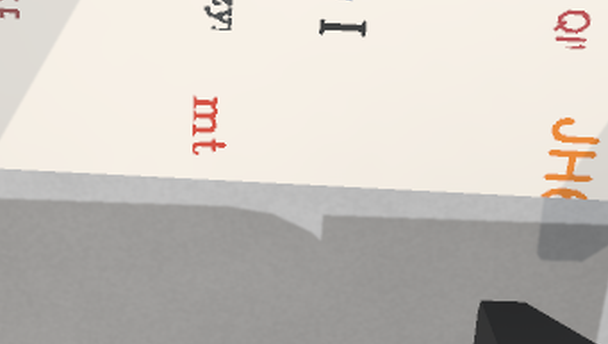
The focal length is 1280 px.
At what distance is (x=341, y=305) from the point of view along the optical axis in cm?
14.9

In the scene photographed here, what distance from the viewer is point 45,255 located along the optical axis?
14.5cm

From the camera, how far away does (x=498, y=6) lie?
11.7 centimetres

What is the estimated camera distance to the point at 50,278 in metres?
0.147

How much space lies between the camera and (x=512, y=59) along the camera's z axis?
0.394ft

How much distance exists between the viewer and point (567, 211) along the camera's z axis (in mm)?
143

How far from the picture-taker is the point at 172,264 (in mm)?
146
